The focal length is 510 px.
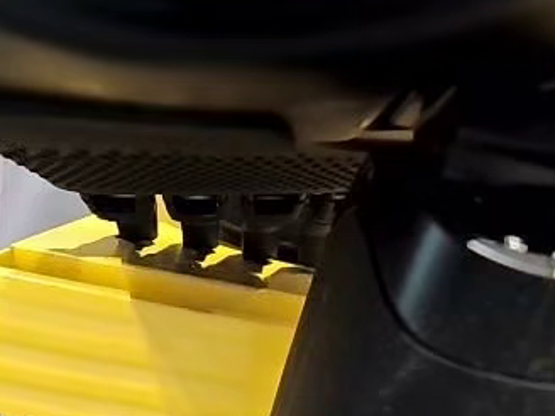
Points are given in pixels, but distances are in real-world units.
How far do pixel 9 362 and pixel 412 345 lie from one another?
0.141m

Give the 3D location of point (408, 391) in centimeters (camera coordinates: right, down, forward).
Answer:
(1.8, 2.5, 6.7)

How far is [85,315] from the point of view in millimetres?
150

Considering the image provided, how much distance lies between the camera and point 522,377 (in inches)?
2.48

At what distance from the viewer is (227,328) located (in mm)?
149

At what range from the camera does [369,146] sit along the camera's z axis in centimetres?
7.2

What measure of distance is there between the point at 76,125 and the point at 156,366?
4.17 inches

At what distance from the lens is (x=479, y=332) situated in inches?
2.48

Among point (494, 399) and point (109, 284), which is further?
point (109, 284)

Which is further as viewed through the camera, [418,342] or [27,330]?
[27,330]

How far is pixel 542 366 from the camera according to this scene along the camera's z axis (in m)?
0.062

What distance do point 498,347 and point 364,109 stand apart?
0.110 ft

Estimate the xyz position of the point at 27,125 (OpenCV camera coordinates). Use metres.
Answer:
(-0.030, -0.010, 0.063)

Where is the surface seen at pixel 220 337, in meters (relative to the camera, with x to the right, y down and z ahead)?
(-0.017, 0.039, 0.149)

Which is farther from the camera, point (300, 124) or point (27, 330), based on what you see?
point (27, 330)

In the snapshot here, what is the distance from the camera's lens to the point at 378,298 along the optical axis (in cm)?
6.8

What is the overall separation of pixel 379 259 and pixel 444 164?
0.046 ft

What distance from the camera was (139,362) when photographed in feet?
0.495

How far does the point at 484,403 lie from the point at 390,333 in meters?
0.015

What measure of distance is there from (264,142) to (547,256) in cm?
3.7

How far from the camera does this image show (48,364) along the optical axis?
15.3cm
